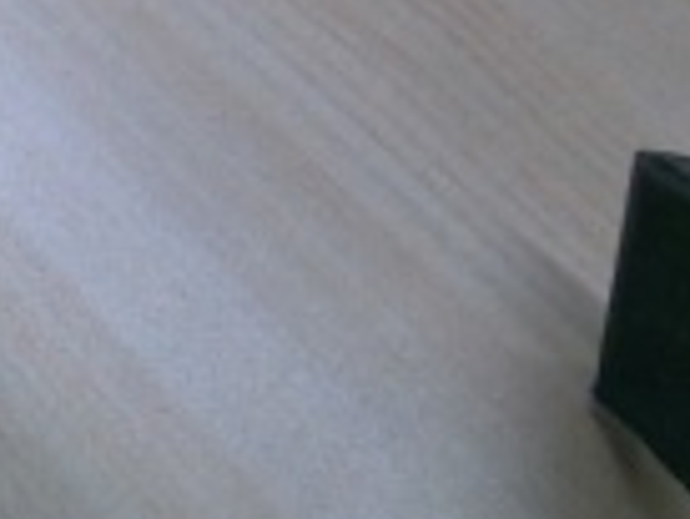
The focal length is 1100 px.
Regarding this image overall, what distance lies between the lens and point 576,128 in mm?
163

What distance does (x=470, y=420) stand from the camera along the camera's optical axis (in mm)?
141

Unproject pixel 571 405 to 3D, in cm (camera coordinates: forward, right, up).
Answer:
(14.7, 2.6, -1.7)

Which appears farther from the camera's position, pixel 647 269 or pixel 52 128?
pixel 52 128

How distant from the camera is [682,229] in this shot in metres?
0.101

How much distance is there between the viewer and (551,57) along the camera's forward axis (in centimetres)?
16.7

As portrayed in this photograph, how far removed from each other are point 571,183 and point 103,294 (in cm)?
6.5

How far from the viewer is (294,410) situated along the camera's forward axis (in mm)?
136

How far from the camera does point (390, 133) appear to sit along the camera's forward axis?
6.14 inches

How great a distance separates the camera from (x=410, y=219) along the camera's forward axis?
5.94 inches

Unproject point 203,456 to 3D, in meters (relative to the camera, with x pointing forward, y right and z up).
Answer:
(0.132, -0.017, -0.023)

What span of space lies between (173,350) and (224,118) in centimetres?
3.5

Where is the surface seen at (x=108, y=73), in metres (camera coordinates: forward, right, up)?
(0.150, -0.033, 0.026)

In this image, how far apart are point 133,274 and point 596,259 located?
0.061 meters

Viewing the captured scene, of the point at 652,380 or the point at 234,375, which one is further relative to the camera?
the point at 234,375

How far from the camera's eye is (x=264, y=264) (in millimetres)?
144

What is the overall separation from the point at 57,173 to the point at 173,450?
40 mm

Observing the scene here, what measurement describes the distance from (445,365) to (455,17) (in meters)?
0.054

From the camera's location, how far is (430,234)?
0.494 ft

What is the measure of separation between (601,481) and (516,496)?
1.1 centimetres
